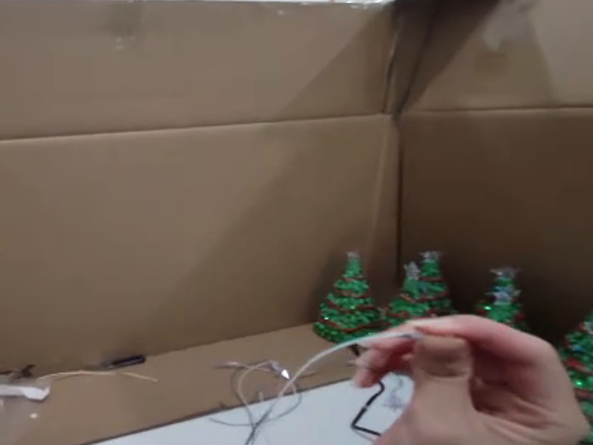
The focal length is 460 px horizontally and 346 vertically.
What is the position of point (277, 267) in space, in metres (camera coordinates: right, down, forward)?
(-0.033, 0.097, 0.771)

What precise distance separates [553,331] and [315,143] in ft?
1.559

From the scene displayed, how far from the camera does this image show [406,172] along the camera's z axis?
815 millimetres

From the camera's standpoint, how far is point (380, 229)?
2.807ft

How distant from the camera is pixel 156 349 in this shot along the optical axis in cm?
68.0

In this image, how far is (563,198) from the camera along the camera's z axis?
705 millimetres

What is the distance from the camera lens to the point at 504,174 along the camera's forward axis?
28.26 inches

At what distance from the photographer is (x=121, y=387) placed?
23.27 inches

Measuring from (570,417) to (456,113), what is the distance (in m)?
0.603

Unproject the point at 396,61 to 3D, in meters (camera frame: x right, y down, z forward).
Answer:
(0.120, -0.289, 0.743)

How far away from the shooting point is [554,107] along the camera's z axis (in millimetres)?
657

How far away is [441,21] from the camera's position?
2.451ft

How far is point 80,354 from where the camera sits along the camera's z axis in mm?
615

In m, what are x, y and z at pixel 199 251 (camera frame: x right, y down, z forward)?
(-0.144, 0.058, 0.694)
